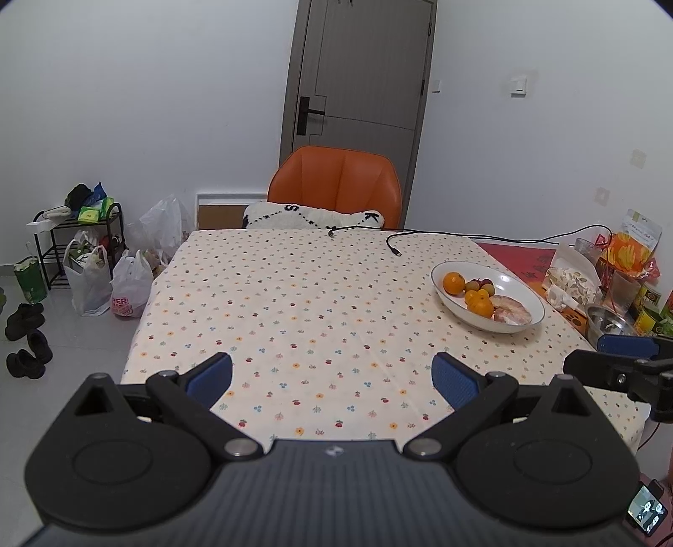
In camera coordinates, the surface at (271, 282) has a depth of 19.0 in.
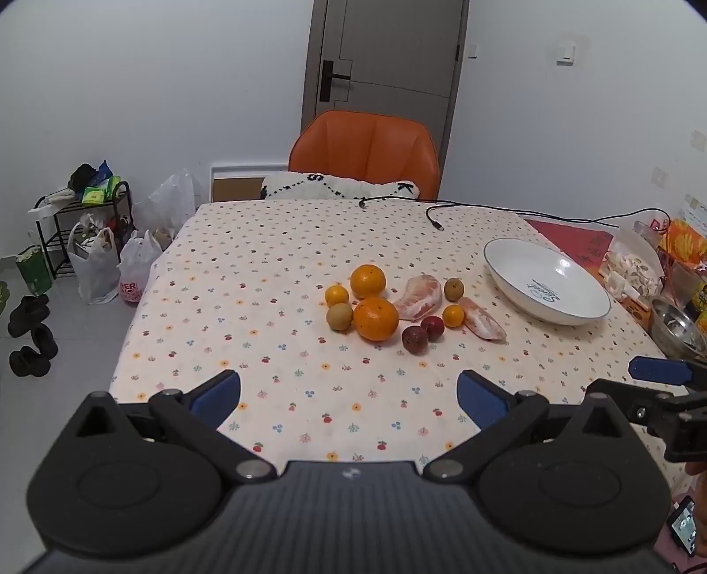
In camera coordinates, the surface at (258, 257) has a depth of 16.5 in.
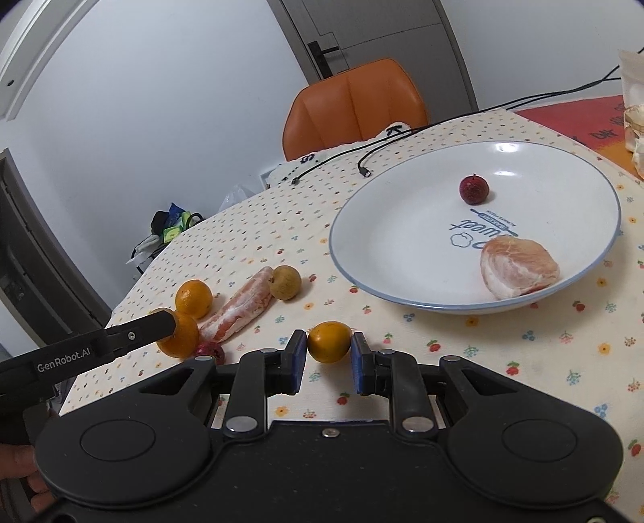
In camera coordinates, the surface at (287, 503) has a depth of 1.4 in.
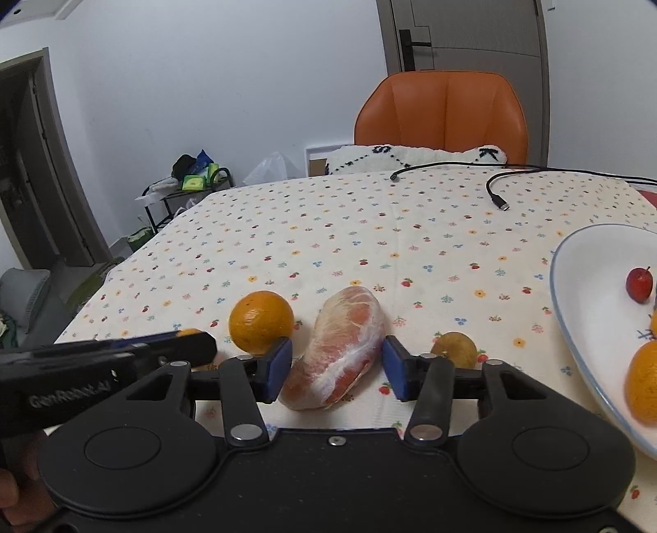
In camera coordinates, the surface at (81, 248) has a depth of 79.8 in.
